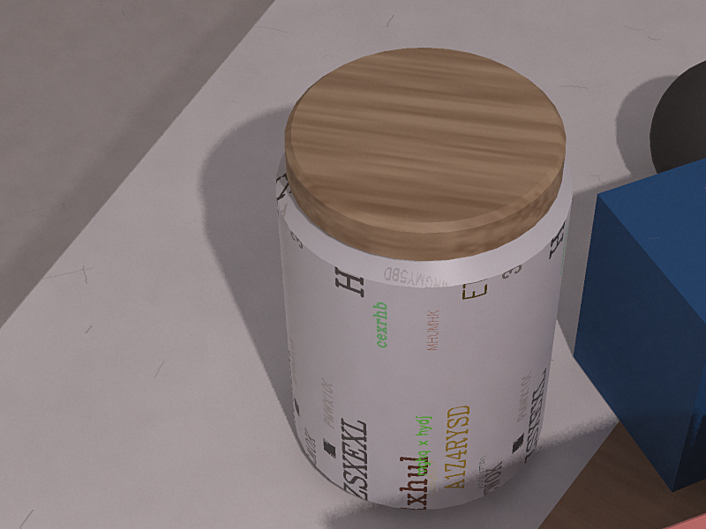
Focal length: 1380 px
**Question:** camera to the jar @ <422, 271> distance pls
**Answer:** about 38.7 cm

**Question:** What is the Euclidean distance between the jar @ <422, 271> and the spot at <80, 24>?
**Answer:** about 171.0 cm

**Question:** does the spot at <80, 24> sit further than 300 cm away from the lens
**Answer:** no

**Question:** how far away is the spot at <567, 368> from the spot at <351, 316>
**Answer:** about 13.9 cm

**Question:** Is the spot at <150, 292> or the spot at <499, 298> the nearer one?
**Answer:** the spot at <499, 298>

**Question:** I'm wondering how far the spot at <150, 292> is from the spot at <365, 274>.
**Answer:** about 17.8 cm

**Question:** From this vantage point, how far off is the spot at <365, 274>?
**Answer:** about 39.0 cm

